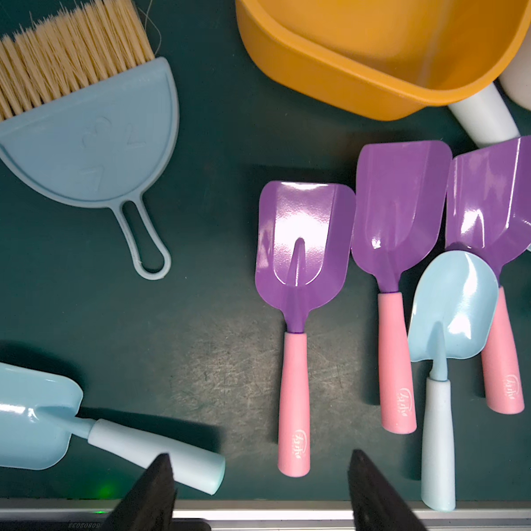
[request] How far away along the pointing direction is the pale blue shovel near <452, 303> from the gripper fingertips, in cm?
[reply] about 14.1 cm
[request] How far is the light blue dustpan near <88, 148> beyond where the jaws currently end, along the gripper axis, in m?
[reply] about 0.147 m
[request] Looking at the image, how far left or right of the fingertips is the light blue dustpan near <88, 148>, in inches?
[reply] 4.4 in to the left
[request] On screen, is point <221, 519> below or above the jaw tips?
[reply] below
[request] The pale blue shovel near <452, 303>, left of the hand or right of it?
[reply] right
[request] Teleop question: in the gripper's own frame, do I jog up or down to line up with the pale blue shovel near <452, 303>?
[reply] down
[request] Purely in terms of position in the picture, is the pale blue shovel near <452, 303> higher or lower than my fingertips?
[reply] higher
